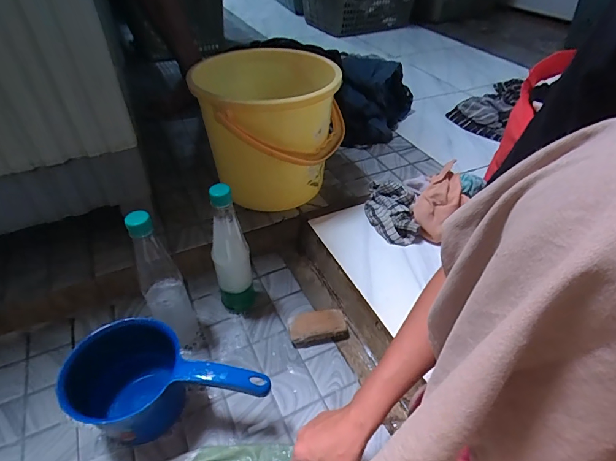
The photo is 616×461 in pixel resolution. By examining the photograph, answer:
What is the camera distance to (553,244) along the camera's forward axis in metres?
0.17

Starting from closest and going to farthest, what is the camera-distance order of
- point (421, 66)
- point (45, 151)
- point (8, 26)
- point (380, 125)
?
point (8, 26)
point (45, 151)
point (380, 125)
point (421, 66)

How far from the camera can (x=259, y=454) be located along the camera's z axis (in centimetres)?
49.6

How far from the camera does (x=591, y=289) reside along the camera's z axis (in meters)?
0.16

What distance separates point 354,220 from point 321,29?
1288 millimetres

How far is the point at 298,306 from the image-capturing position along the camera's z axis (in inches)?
26.71

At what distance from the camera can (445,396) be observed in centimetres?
20.1

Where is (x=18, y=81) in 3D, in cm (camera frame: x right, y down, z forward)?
(-38.7, -19.9, 48.9)

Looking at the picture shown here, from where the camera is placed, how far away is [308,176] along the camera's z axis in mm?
728

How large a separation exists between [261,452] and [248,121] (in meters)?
0.50

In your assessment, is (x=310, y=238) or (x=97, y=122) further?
(x=310, y=238)

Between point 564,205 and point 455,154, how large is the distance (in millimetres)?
867

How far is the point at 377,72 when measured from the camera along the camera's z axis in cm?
94.7

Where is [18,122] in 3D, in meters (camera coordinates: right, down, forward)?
(-0.405, -0.151, 0.512)

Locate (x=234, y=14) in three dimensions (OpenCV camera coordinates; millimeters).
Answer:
(-376, -1099, 1862)

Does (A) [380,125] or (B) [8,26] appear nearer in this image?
(B) [8,26]

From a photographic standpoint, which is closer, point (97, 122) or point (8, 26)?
point (8, 26)

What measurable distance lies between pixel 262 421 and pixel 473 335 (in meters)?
0.41

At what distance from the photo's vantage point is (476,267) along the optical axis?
0.24 metres

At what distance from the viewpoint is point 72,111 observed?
1.780 ft

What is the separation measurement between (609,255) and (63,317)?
0.76 meters

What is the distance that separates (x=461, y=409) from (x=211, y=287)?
0.58 meters

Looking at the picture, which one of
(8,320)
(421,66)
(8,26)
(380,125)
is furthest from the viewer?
(421,66)
